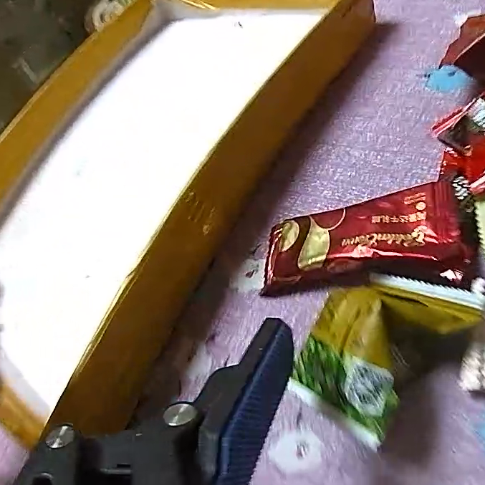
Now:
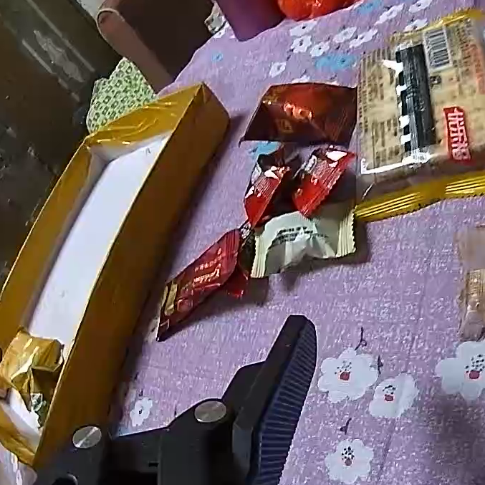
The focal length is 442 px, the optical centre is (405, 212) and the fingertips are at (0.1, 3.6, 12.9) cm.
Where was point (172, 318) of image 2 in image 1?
[308, 274]
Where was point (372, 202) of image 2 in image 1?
out of view
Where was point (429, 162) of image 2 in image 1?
out of view
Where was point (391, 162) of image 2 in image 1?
out of view
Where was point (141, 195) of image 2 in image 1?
[270, 85]
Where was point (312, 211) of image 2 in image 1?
out of view
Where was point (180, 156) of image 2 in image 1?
[323, 49]
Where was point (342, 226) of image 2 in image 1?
out of view
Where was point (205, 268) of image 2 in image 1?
[391, 222]
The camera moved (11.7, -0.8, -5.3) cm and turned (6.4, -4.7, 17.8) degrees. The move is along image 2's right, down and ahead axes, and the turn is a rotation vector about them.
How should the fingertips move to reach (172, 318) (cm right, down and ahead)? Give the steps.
Same point in image 1: (308, 274)
Lens distortion: too large to triangulate
Depth by eye ≈ 21.7 cm
Right of the camera ≈ -13.0 cm
Down from the camera ≈ 5.9 cm
Offset = (right, down, depth) - fingertips = (-13.0, 5.9, 21.7) - (0.1, 3.6, 12.9) = (-13.1, 2.3, 8.8) cm
If I closed now, would that point be between the fingertips? no
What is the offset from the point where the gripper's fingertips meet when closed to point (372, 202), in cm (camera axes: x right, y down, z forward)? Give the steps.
Same point in image 1: out of view, so can't triangulate
Depth by eye ≈ 20.0 cm
Right of the camera = (x - centre x) × depth / focal length = (372 - 405) × 20.0 / 442 = -1.5 cm
Down from the camera = (y - centre y) × depth / focal length = (202 - 212) × 20.0 / 442 = -0.5 cm
Offset = (right, down, depth) - fingertips = (-1.5, -0.5, 20.0) - (0.1, 3.6, 12.9) = (-1.6, -4.1, 7.1) cm
If I closed now, would that point be between the fingertips? no
